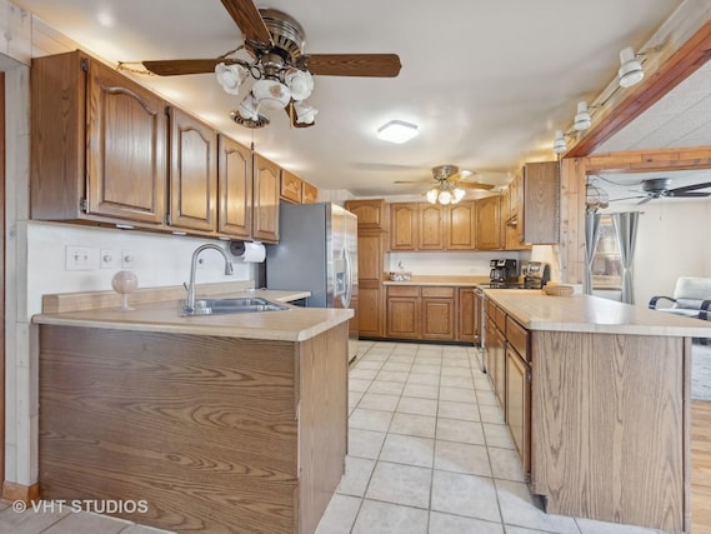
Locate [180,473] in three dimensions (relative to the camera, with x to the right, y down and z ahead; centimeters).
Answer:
(-72, 85, 135)

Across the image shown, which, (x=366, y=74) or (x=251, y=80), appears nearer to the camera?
(x=366, y=74)

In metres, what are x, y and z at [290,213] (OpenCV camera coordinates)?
(-0.62, -0.52, 3.09)

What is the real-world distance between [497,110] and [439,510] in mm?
2506

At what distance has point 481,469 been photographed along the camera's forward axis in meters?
1.70

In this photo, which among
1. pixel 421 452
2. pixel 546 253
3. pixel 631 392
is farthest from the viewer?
pixel 546 253

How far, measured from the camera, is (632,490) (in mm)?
1299

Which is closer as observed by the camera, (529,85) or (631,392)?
(631,392)

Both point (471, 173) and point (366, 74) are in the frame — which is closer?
point (366, 74)

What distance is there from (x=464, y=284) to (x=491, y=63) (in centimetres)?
300

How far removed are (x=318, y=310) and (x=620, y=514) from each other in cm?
160

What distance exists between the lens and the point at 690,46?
1.25 metres

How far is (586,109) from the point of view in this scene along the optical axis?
200cm

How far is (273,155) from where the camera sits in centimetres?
343

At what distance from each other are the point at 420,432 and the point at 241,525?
122cm

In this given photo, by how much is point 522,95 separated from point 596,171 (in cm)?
116

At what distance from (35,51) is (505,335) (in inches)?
115

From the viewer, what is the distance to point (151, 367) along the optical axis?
1375 mm

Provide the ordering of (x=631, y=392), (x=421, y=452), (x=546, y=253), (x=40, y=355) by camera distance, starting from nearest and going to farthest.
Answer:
1. (x=631, y=392)
2. (x=40, y=355)
3. (x=421, y=452)
4. (x=546, y=253)

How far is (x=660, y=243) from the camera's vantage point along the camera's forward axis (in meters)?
5.21

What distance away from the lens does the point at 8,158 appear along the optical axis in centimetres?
153

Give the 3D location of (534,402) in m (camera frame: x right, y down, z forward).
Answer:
(0.82, 0.62, 1.42)

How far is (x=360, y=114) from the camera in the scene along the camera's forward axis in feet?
7.88
